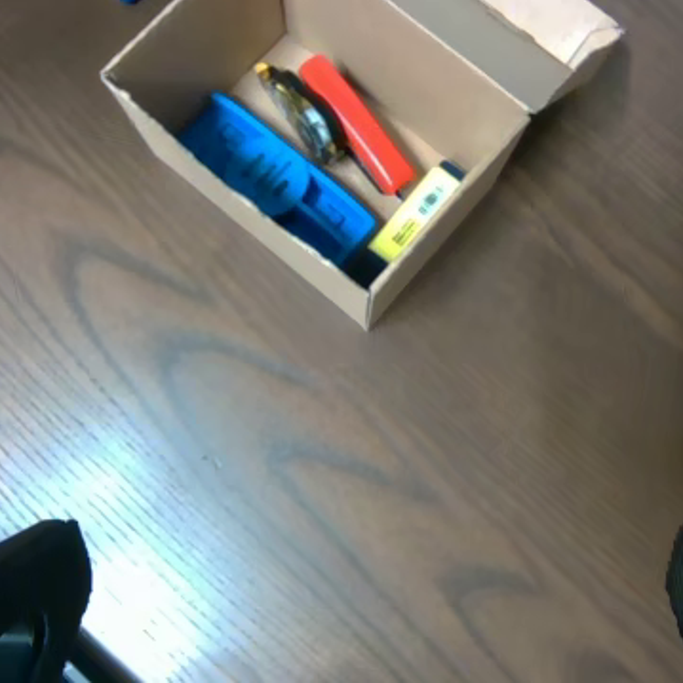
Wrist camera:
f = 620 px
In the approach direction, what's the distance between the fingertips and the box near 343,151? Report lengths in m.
Roughly 0.354 metres ahead of the tips.

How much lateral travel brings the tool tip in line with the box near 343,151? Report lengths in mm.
22 millimetres left, more or less.

